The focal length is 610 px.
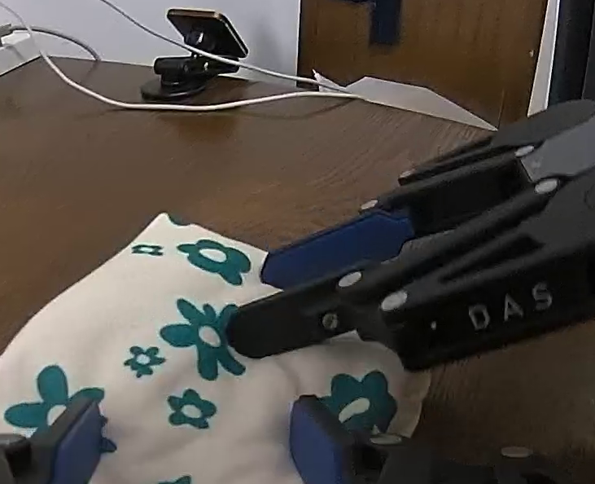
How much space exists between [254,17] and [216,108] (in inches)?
29.42

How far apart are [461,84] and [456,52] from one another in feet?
0.16

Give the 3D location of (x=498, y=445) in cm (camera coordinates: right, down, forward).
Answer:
(7.6, 7.2, 20.7)

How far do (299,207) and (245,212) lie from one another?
3.1 cm

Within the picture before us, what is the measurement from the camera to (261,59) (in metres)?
1.23

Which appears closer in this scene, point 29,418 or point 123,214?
point 29,418

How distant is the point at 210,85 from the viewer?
53.8 cm

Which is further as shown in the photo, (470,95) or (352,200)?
(470,95)

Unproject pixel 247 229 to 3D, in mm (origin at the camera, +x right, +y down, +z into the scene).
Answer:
(-27, -7, 324)

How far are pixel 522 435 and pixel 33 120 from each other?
44.0 centimetres

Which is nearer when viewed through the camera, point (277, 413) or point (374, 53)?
point (277, 413)

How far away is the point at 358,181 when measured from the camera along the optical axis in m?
0.38

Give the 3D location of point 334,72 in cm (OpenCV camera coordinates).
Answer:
(6.2, -26.4, 93.7)

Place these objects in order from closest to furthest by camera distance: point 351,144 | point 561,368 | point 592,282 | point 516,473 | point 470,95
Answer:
point 516,473 → point 592,282 → point 561,368 → point 351,144 → point 470,95

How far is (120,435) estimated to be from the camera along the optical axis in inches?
6.12

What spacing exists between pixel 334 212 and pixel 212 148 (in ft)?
0.39

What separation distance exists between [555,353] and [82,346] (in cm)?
19.8

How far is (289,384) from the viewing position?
17.8cm

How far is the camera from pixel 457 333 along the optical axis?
0.13m

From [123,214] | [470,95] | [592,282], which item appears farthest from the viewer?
[470,95]

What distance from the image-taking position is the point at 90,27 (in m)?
0.81

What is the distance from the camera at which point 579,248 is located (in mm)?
114

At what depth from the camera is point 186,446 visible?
159mm
